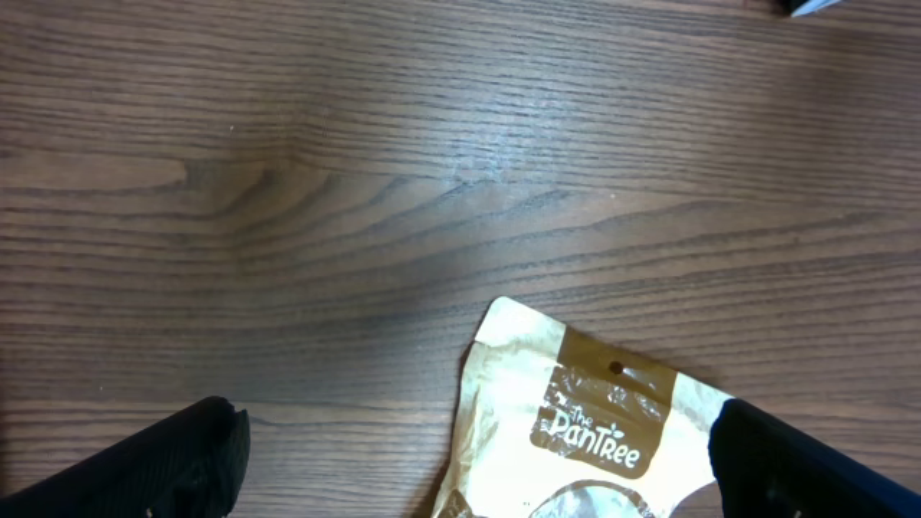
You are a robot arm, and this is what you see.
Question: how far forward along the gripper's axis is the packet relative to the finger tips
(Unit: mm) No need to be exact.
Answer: 110mm

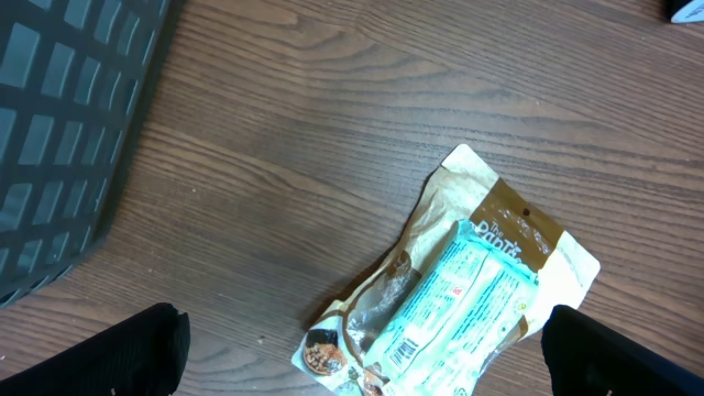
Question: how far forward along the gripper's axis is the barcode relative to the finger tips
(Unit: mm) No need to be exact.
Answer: 111mm

